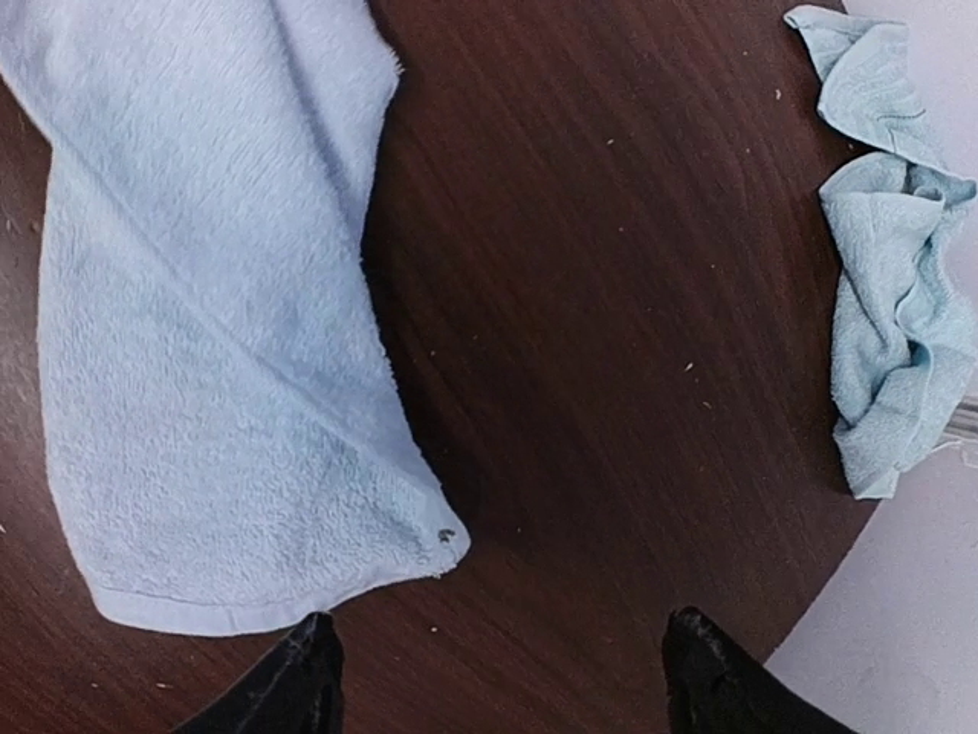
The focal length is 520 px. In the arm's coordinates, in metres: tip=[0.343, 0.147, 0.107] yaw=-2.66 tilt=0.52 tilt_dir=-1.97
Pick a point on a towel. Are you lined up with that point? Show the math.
Towel: pixel (242, 482)
Going straight down, the gripper lands at: (409, 514)
Offset right in the image ≈ -0.052 m
Offset up in the image ≈ 0.016 m
Image right, in the arm's axes = (cos(yaw), sin(yaw)) = (cos(-2.66), sin(-2.66)) = (-0.886, -0.463)
Image up, in the arm's axes = (-sin(yaw), cos(yaw)) = (0.463, -0.886)
Move = offset right × image right + offset up × image up = -0.052 × (-0.886, -0.463) + 0.016 × (0.463, -0.886) = (0.053, 0.010) m
New position = tip + move = (0.343, 0.147) + (0.053, 0.010) = (0.396, 0.157) m
Length of the move = √(0.053² + 0.010²) = 0.054 m
Lined up (within 0.02 m)? 0.054 ≥ 0.02, so no
